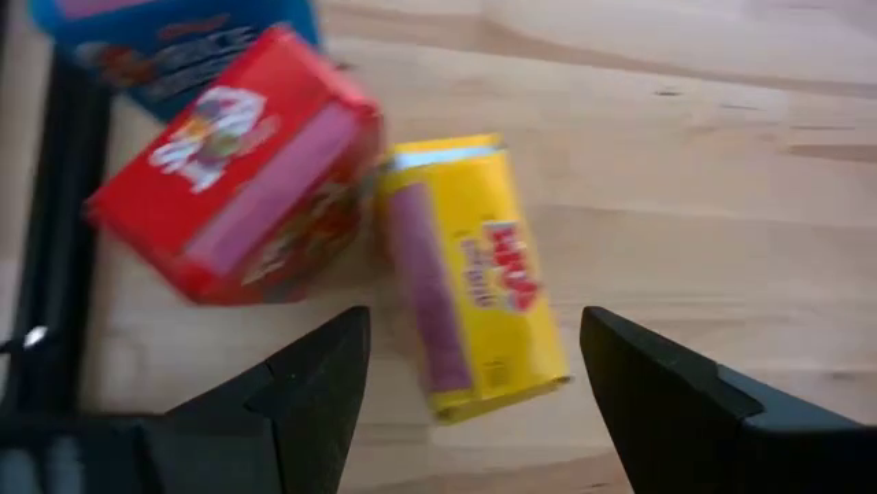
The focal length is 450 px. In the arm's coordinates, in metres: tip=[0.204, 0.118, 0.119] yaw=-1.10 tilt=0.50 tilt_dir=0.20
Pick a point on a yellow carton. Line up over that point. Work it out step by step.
Yellow carton: at (458, 239)
Going straight down, the gripper lands at: (474, 327)
Gap right in the image ~ -0.004 m
Gap up in the image ~ 0.023 m
Image right, in the arm's axes = (cos(yaw), sin(yaw)) = (cos(-1.10), sin(-1.10)) = (0.454, -0.891)
Image up, in the arm's axes = (-sin(yaw), cos(yaw)) = (0.891, 0.454)
Move = gap right * image right + gap up * image up = -0.004 * (0.454, -0.891) + 0.023 * (0.891, 0.454) = (0.019, 0.014) m
Goal = tip + move = (0.204, 0.118) + (0.019, 0.014) = (0.223, 0.132) m
Distance to move = sqrt(0.019**2 + 0.014**2) = 0.024 m
Lined up already (within 0.02 m)? 0.024 >= 0.02, so no
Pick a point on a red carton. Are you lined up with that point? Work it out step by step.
Red carton: at (229, 203)
Going straight down, the gripper lands at: (474, 327)
Gap right in the image ~ -0.064 m
Gap up in the image ~ 0.031 m
Image right, in the arm's axes = (cos(yaw), sin(yaw)) = (cos(-1.10), sin(-1.10)) = (0.454, -0.891)
Image up, in the arm's axes = (-sin(yaw), cos(yaw)) = (0.891, 0.454)
Move = gap right * image right + gap up * image up = -0.064 * (0.454, -0.891) + 0.031 * (0.891, 0.454) = (-0.001, 0.071) m
Goal = tip + move = (0.204, 0.118) + (-0.001, 0.071) = (0.203, 0.189) m
Distance to move = sqrt((-0.001)**2 + 0.071**2) = 0.071 m
Lined up (within 0.02 m)? 0.071 >= 0.02, so no
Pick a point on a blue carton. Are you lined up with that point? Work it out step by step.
Blue carton: at (156, 47)
Going straight down, the gripper lands at: (474, 327)
Gap right in the image ~ -0.096 m
Gap up in the image ~ 0.086 m
Image right, in the arm's axes = (cos(yaw), sin(yaw)) = (cos(-1.10), sin(-1.10)) = (0.454, -0.891)
Image up, in the arm's axes = (-sin(yaw), cos(yaw)) = (0.891, 0.454)
Move = gap right * image right + gap up * image up = -0.096 * (0.454, -0.891) + 0.086 * (0.891, 0.454) = (0.033, 0.125) m
Goal = tip + move = (0.204, 0.118) + (0.033, 0.125) = (0.237, 0.243) m
Distance to move = sqrt(0.033**2 + 0.125**2) = 0.129 m
Lined up (within 0.02 m)? 0.129 >= 0.02, so no
